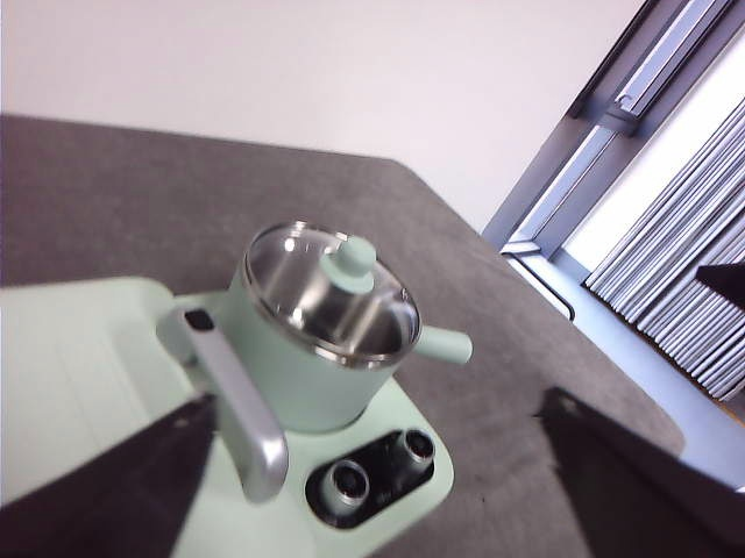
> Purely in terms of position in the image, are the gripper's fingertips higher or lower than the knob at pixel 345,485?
Higher
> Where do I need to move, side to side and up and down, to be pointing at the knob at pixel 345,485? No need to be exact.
Left 3 centimeters; down 20 centimeters
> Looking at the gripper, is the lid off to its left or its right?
Left
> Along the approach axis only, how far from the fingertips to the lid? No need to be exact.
About 28 centimeters
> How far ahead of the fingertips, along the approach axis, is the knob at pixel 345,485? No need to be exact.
About 20 centimeters
